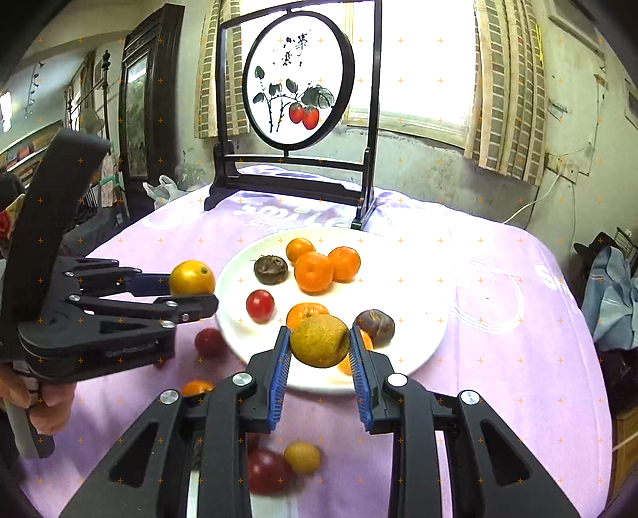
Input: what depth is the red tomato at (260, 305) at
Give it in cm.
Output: 23.8
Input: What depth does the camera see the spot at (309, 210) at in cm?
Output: 47.9
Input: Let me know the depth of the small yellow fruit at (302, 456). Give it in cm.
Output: 13.4
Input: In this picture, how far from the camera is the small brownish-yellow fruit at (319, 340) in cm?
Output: 10.6
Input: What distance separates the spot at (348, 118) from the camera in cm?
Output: 90.5
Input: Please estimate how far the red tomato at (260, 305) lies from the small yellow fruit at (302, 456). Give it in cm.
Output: 14.8
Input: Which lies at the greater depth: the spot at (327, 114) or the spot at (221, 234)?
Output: spot at (221, 234)
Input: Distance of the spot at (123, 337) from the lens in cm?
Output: 7.5
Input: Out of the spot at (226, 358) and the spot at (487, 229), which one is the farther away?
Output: spot at (487, 229)
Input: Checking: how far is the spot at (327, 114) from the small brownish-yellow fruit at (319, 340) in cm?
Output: 37.1
